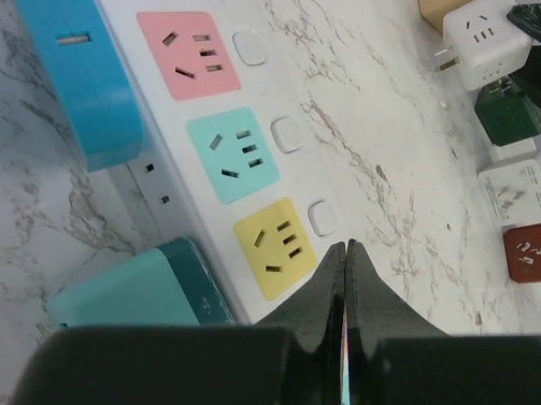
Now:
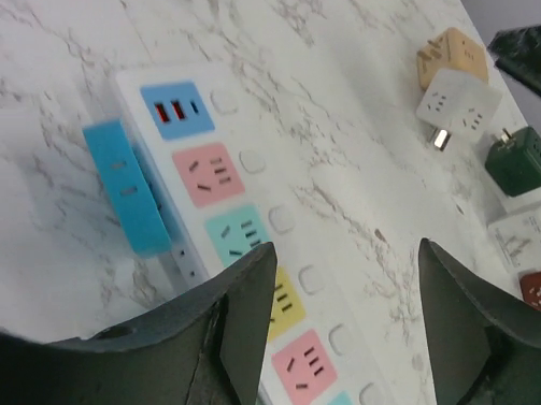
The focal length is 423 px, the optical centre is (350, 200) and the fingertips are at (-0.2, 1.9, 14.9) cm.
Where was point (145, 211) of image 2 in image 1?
[109, 83]
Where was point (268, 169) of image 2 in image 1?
[270, 64]
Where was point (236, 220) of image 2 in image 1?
[229, 128]
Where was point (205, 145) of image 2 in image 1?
[187, 12]
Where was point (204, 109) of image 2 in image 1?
out of view
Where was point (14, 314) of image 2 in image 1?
out of view
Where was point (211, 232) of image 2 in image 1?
[196, 139]
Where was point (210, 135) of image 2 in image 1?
out of view
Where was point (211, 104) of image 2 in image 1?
out of view
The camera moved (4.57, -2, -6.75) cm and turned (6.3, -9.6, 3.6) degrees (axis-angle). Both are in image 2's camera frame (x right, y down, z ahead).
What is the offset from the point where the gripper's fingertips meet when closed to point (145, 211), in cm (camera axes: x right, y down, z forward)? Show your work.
Same point in image 1: (109, 83)
Lens distortion: small
Corrected for the turn = (109, 83) rotated by (-6.3, 9.6, -3.6) degrees = (195, 150)
Shift in y = 150 - 211 = -61 px
Pixels from centre = 150 - 200 = -50 px
Depth = (focal length × move down - pixels from centre × move ahead) / shift = (423 × (-2) - (-50) × (-6.75)) / (-61) = (-846 - 337.5) / (-61) = -1183.5 / (-61) = 19.4 cm
Right of the camera = (x - centre x) × depth / focal length = (145 - 350) × 19.4 / 423 = -9.4 cm
Down from the camera = (y - centre y) × depth / focal length = (211 - 200) × 19.4 / 423 = 0.5 cm
Offset = (right, down, depth) - fingertips = (-9.4, 0.5, 19.4) - (-0.2, 1.9, 14.9) = (-9.2, -1.4, 4.5) cm
Between the fingers? no
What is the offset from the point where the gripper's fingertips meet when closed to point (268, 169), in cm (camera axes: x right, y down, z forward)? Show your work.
Same point in image 1: (270, 64)
Lens distortion: small
Corrected for the turn = (270, 64) rotated by (-6.3, 9.6, -3.6) degrees = (336, 119)
Shift in x = 336 - 268 = 68 px
Pixels from centre = 336 - 350 = -14 px
Depth = (focal length × move right - pixels from centre × move ahead) / shift = (423 × 4.57 - (-14) × (-6.75)) / 68 = (1933.11 - 94.5) / 68 = 1838.61 / 68 = 27.0 cm
Right of the camera = (x - centre x) × depth / focal length = (268 - 350) × 27.0 / 423 = -5.2 cm
Down from the camera = (y - centre y) × depth / focal length = (169 - 200) × 27.0 / 423 = -2.0 cm
Offset = (right, down, depth) - fingertips = (-5.2, -2.0, 27.0) - (-0.2, 1.9, 14.9) = (-5.0, -3.9, 12.1) cm
Between the fingers? no
